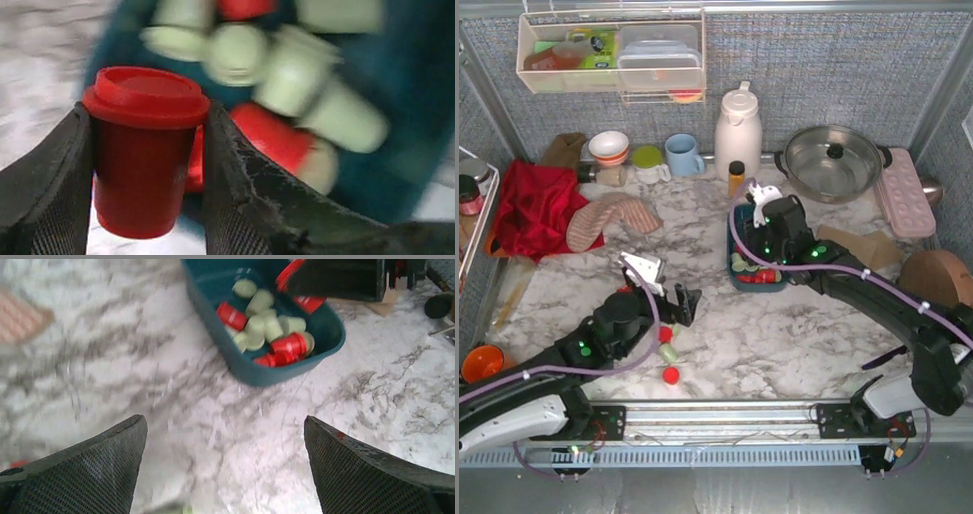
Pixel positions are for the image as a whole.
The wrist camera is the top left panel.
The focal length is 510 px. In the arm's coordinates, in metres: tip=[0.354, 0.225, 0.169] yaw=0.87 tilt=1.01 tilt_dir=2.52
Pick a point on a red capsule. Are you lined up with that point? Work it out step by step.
Red capsule: at (145, 161)
Going straight down, the gripper lands at: (136, 121)
Offset right in the picture ≈ 0.005 m
Offset up in the picture ≈ -0.010 m
Picture right, in the arm's axes = (cos(yaw), sin(yaw)) = (cos(0.87), sin(0.87)) = (0.645, 0.764)
Picture up, in the arm's axes = (-sin(yaw), cos(yaw)) = (-0.764, 0.645)
Move = offset right * picture right + offset up * picture up = 0.005 * (0.645, 0.764) + (-0.010) * (-0.764, 0.645) = (0.011, -0.003) m
Goal = tip + move = (0.354, 0.225) + (0.011, -0.003) = (0.365, 0.222) m
Distance to move = sqrt(0.011^2 + (-0.003)^2) = 0.011 m
Lined up (within 0.02 m)? 0.011 < 0.02, so yes
